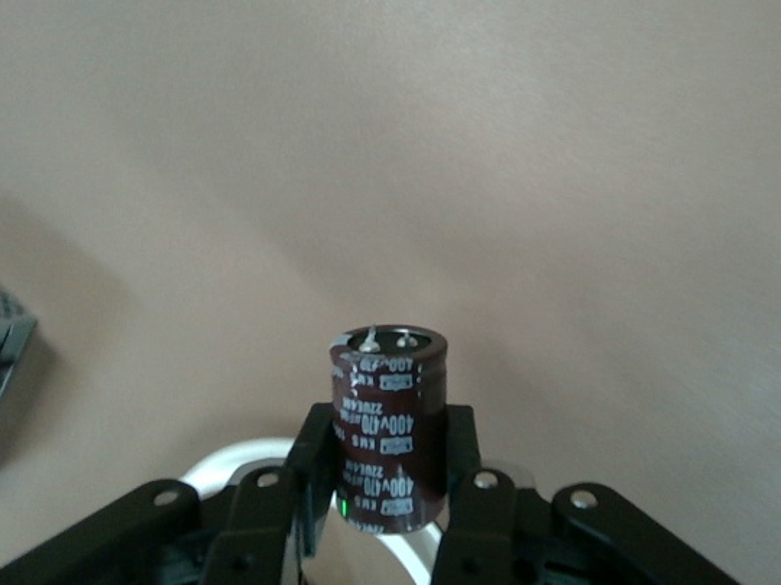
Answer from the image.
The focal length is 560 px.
In the real world, how wide is the dark brown capacitor (cm)? Round it. Reply in plain English.
The dark brown capacitor: about 3 cm.
Roughly how long would you say the dark brown capacitor is (cm)? Round it. Reply in plain English.
close to 5 cm
How far into the scene is the dark brown capacitor, counting from the camera (cm)? Round it. Reply in plain English.
Estimated at 13 cm.
